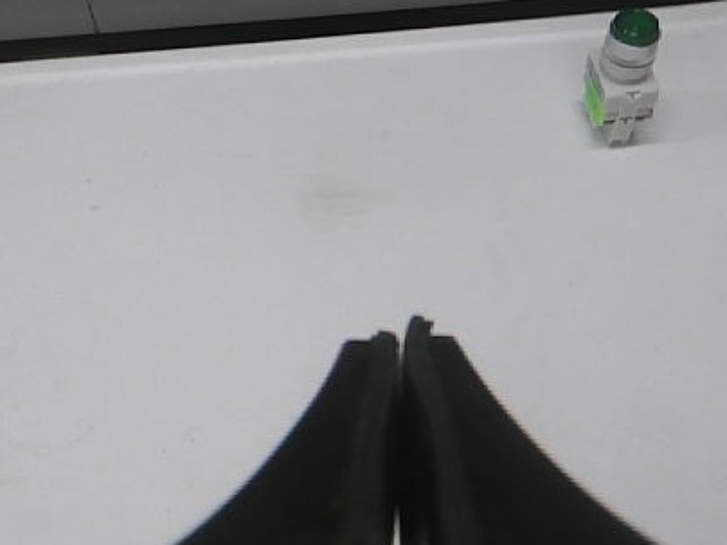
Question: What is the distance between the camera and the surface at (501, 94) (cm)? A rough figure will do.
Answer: approx. 52 centimetres

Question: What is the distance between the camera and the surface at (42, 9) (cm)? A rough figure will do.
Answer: approx. 51 centimetres

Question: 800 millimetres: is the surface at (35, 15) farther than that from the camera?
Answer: no

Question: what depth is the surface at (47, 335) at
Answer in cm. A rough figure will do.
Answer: approx. 43 centimetres

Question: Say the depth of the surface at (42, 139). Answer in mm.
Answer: approx. 492 millimetres

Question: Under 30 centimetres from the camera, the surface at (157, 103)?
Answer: no

